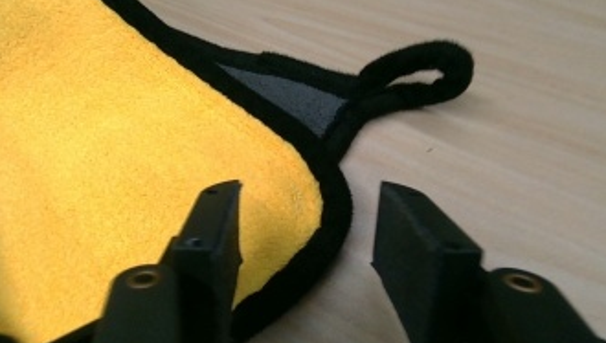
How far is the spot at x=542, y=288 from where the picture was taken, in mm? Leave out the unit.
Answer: 66
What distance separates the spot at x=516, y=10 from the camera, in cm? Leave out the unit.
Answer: 18.7
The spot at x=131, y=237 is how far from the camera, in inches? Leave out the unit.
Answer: 4.3
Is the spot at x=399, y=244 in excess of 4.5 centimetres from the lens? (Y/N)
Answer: Y.
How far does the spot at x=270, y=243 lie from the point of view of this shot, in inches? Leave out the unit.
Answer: 4.1
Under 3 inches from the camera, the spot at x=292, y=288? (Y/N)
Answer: N.
